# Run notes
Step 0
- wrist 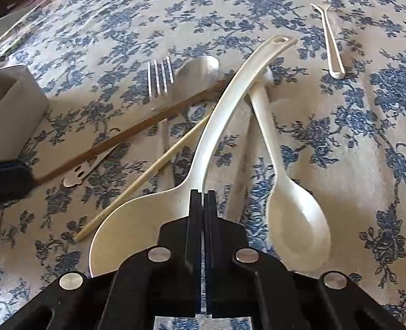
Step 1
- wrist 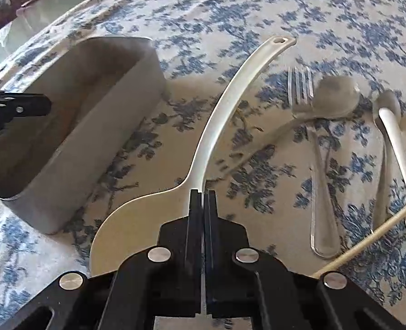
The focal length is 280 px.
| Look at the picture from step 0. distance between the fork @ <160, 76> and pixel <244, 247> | 21.6 cm |
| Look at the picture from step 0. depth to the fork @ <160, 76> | 26.5 cm |
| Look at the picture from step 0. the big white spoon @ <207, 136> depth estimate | 13.2 cm |
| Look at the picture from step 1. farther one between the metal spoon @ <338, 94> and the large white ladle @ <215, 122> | the metal spoon |
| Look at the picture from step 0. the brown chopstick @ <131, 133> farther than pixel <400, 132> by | 5.4 cm |
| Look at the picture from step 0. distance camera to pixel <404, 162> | 15.9 cm |
